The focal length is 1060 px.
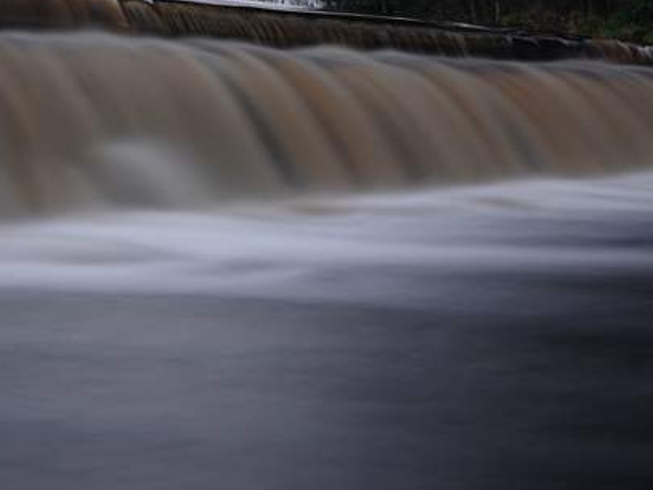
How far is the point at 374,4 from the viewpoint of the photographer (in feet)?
82.8

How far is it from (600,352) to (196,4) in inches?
136

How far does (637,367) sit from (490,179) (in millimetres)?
3215

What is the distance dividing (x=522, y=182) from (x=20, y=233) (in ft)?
8.08

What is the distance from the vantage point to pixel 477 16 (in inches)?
746

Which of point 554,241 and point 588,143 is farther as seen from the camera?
point 588,143

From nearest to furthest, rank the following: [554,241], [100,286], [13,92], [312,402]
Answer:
[312,402] → [100,286] → [554,241] → [13,92]

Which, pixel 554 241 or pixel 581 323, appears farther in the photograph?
pixel 554 241

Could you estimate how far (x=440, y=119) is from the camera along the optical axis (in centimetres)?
454

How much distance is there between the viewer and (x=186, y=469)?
0.93 metres

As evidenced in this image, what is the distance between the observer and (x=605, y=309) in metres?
1.74

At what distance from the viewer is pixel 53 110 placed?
11.2ft

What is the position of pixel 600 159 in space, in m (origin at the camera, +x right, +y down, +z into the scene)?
(1.30, -0.40, 5.06)

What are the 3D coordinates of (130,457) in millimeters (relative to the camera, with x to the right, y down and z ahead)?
(-177, 191, 964)

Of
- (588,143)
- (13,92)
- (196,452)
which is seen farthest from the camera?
(588,143)

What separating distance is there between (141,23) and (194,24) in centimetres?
28

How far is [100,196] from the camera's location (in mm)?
3264

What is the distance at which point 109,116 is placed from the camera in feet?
11.6

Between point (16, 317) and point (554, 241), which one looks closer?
point (16, 317)

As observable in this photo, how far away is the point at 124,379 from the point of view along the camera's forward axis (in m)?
1.26

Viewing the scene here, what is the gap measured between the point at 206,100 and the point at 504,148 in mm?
1490

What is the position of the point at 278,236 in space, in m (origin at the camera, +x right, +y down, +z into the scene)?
(-0.13, -0.02, 2.79)

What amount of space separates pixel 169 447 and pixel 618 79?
526 cm
